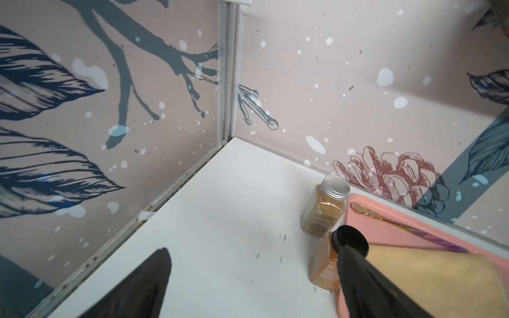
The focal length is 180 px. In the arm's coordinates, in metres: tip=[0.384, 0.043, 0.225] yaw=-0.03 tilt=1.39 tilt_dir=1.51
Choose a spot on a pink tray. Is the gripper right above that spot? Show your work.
Pink tray: pixel (380, 233)
Going straight down, the gripper lands: below the picture
Offset right in the picture ~ 0.294 m
Offset up in the picture ~ 0.152 m
Picture right, in the arm's axes = (cos(yaw), sin(yaw)) = (cos(-0.03), sin(-0.03)) = (1.000, -0.030)
Picture up, in the arm's axes = (-sin(yaw), cos(yaw)) = (0.030, 1.000)
Move = offset right * picture right + offset up * picture up = 0.294 * (1.000, -0.030) + 0.152 * (0.030, 1.000) = (0.299, 0.143) m
Target = tip + move = (0.384, 0.043) + (0.299, 0.143) = (0.683, 0.186) m
Distance to move = sqrt(0.299**2 + 0.143**2) = 0.331 m
Lined up (within 0.02 m)? 0.331 >= 0.02, so no
